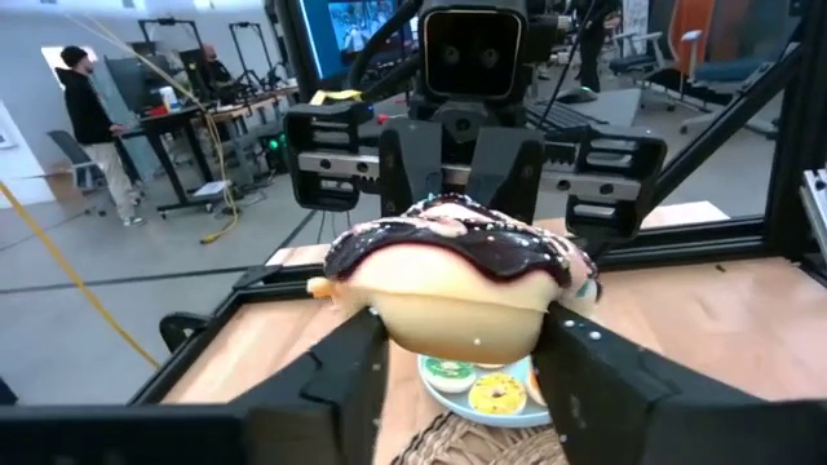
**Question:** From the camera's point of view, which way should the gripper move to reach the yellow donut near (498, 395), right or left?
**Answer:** right

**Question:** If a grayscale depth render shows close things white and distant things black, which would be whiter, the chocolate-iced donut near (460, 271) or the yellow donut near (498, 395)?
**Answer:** the chocolate-iced donut

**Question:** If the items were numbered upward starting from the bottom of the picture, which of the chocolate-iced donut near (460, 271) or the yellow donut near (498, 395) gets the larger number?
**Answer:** the chocolate-iced donut

